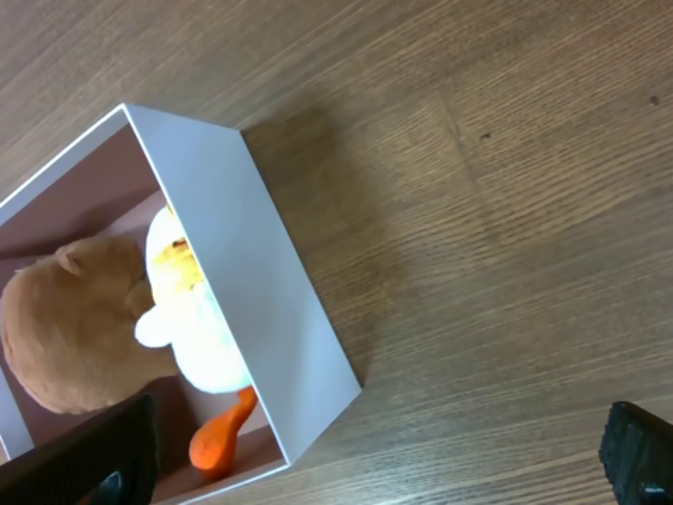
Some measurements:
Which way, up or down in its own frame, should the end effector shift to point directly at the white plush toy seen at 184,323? Down.
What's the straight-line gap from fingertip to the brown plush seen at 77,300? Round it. 0.27m.
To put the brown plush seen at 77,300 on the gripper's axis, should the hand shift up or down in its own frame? Down.
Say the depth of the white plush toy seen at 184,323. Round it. 0.25m.
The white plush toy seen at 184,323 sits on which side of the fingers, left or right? Left.
